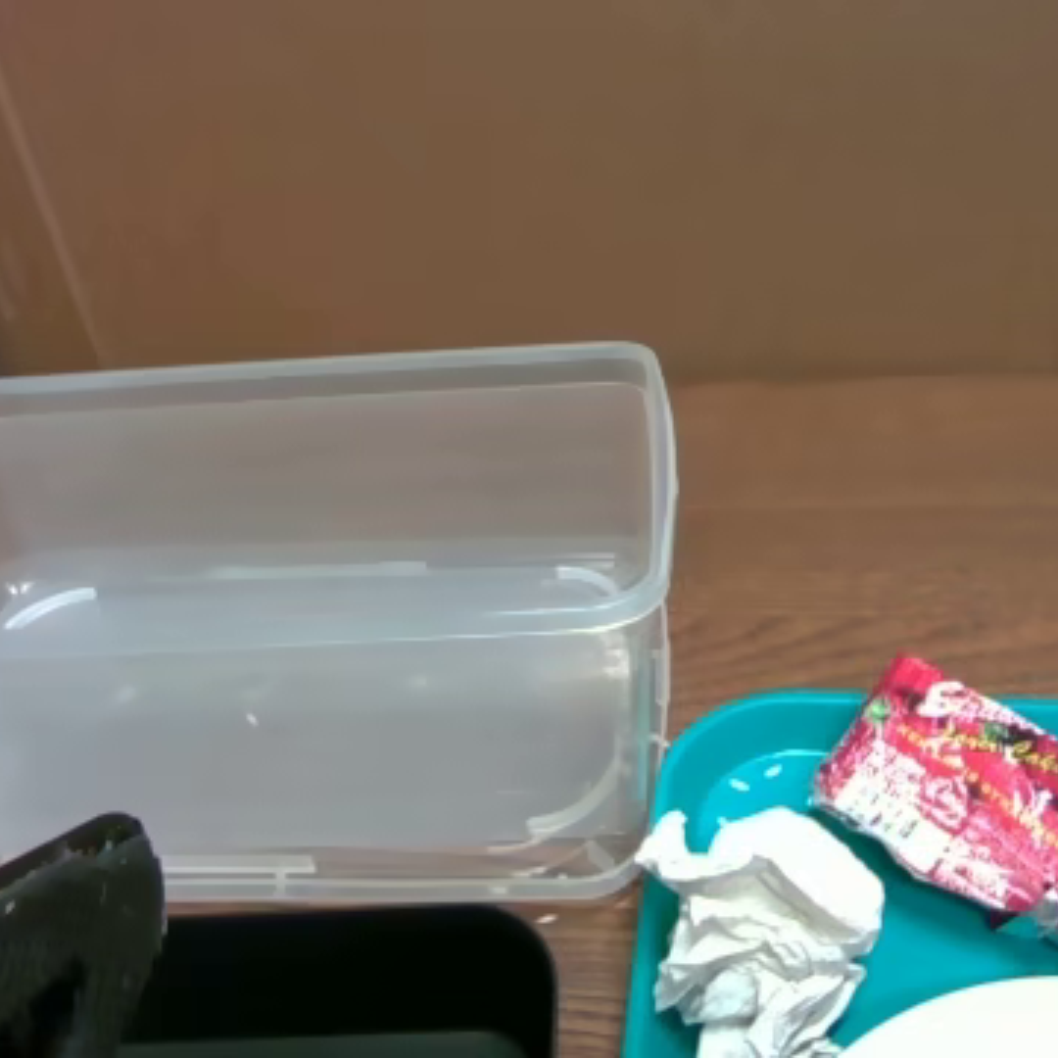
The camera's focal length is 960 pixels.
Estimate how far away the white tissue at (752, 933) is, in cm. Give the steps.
Physical size ≈ 5.1 cm
Edges: (674, 933), (877, 933)
Apparent size = 877 - 674 = 203 px
Depth = focal length · physical size / apparent size = 960 · 5.1 / 203 = 24.1 cm
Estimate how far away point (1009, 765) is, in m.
0.293
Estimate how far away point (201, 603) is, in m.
0.430
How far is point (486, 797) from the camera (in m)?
0.278
